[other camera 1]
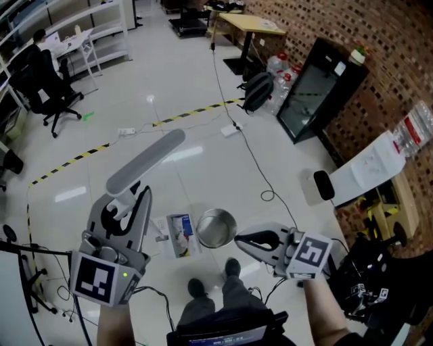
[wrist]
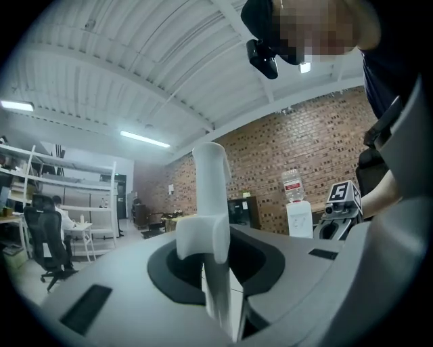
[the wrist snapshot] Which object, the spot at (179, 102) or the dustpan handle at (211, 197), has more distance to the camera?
the spot at (179, 102)
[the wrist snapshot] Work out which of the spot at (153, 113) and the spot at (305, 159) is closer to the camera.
the spot at (305, 159)
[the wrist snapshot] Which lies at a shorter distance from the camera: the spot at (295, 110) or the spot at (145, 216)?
the spot at (295, 110)
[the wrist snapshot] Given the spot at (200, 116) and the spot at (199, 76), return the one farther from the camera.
the spot at (200, 116)
